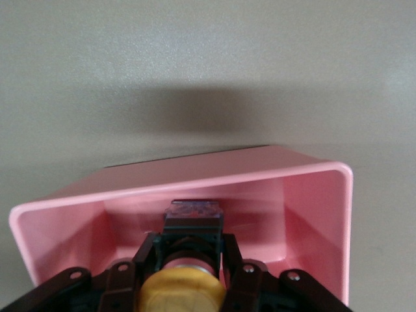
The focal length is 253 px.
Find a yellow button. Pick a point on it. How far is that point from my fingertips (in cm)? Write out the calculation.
Where the fingertips would meet: at (193, 248), depth ≈ 16.4 cm
Yellow button: at (184, 293), depth ≈ 9.8 cm
Forward = object depth − fingertip depth = 9.8 − 16.4 = -6.6 cm
Right of the fingertips ≈ 0.1 cm
Down from the fingertips ≈ -0.6 cm
Distance = √(forward² + right² + down²) = √((-6.6)² + 0.1² + (-0.6)²) = 6.6 cm
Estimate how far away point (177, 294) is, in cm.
9.8
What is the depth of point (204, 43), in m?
0.159
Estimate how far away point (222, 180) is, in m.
0.109
